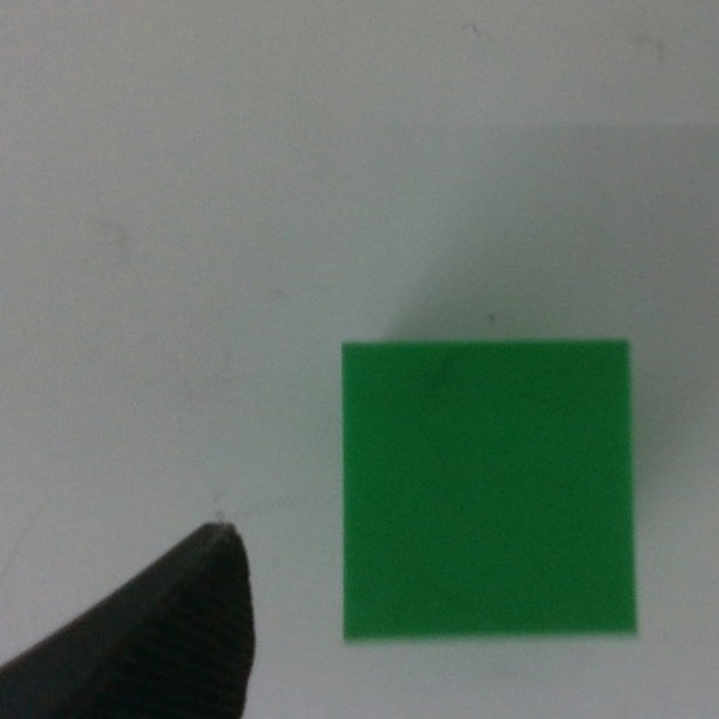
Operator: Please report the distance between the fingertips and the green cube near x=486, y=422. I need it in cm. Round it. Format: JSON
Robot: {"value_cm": 4}
